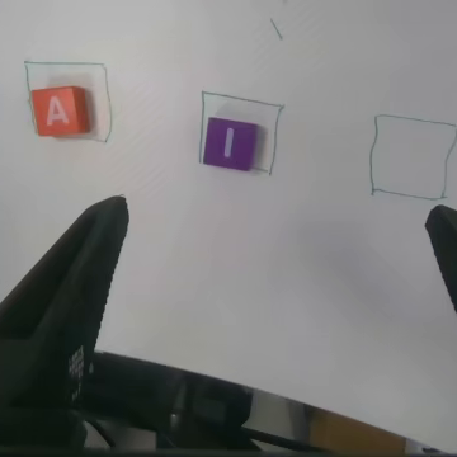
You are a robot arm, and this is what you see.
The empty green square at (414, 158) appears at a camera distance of twenty-six centimetres.
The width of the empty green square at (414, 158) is five centimetres.
